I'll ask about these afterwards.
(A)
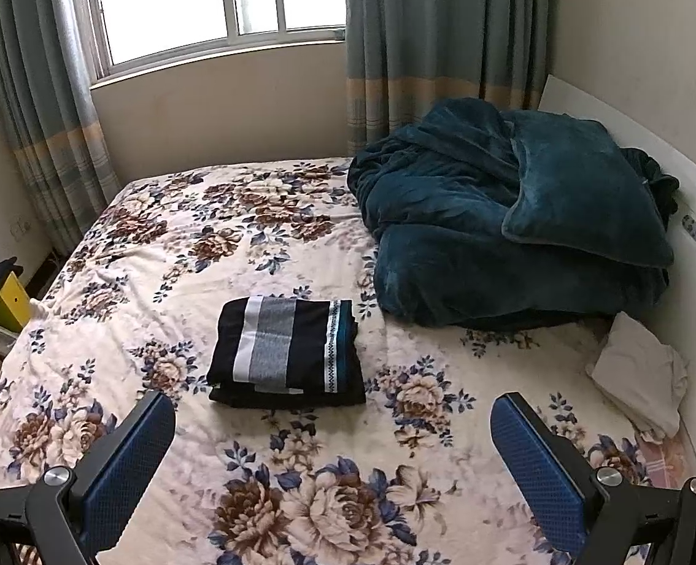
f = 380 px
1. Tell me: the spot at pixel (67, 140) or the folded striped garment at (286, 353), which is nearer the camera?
the folded striped garment at (286, 353)
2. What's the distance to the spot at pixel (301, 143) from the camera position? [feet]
5.3 feet
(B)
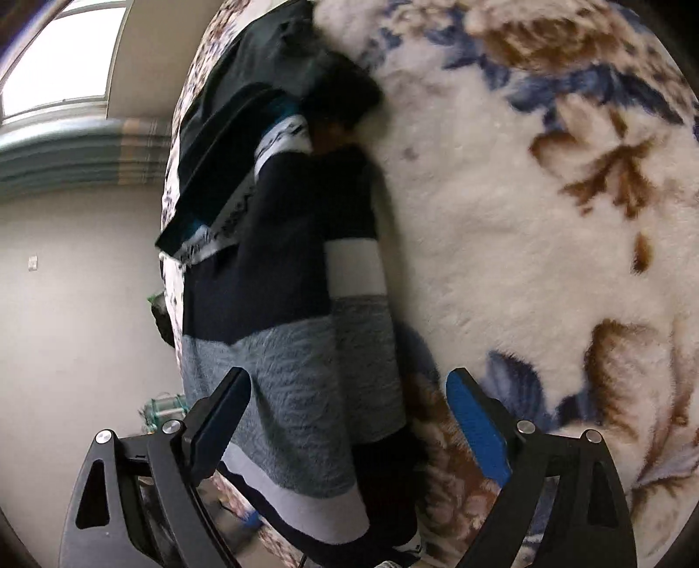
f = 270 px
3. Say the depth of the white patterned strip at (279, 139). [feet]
0.4 feet
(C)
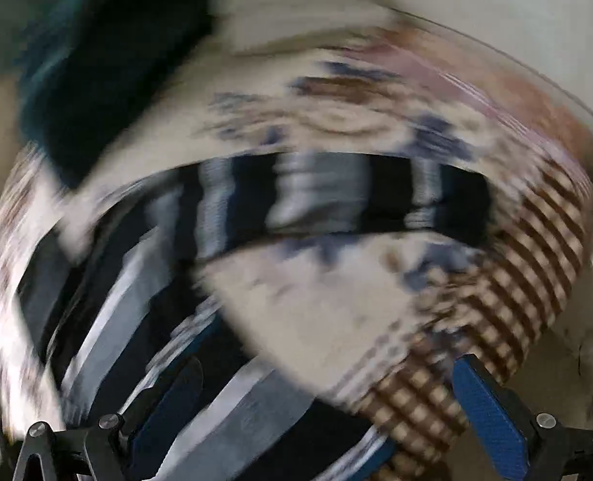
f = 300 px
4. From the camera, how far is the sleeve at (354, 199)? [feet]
0.8 feet
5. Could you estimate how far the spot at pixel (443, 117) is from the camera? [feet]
0.9 feet
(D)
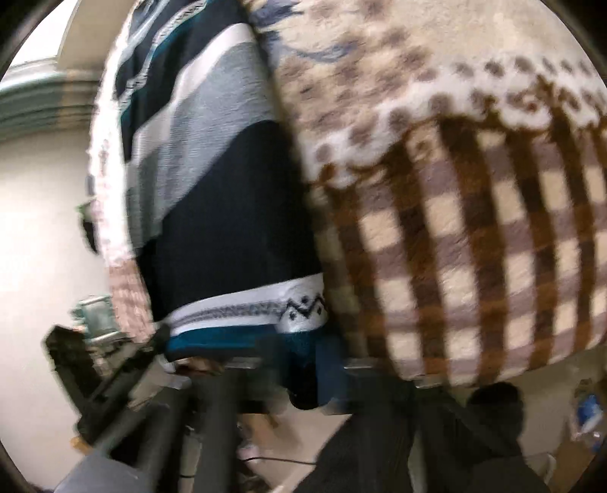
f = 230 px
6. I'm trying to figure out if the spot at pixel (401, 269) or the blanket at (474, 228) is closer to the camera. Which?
the blanket at (474, 228)
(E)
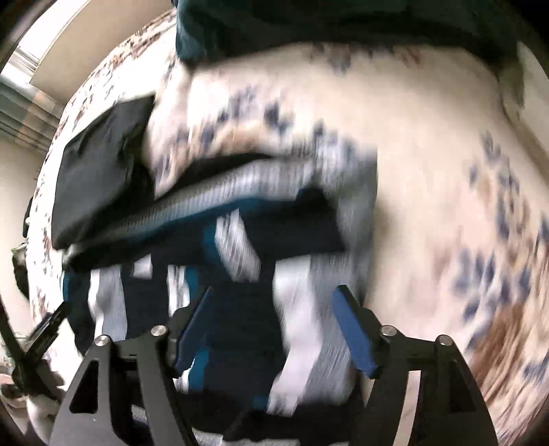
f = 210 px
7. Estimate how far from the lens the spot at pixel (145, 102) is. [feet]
0.8 feet
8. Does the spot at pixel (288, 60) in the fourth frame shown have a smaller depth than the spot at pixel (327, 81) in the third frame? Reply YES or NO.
YES
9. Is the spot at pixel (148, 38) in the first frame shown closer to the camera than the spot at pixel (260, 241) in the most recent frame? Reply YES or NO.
NO
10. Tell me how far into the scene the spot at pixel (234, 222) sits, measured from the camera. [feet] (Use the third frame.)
0.9 feet
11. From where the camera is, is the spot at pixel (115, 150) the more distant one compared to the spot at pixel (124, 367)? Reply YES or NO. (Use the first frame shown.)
YES
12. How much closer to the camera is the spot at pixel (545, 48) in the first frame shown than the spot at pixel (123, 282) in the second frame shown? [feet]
0.8 feet
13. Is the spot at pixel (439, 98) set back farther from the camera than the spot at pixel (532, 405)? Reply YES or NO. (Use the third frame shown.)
NO
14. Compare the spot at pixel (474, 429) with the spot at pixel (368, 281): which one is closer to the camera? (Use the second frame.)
the spot at pixel (474, 429)
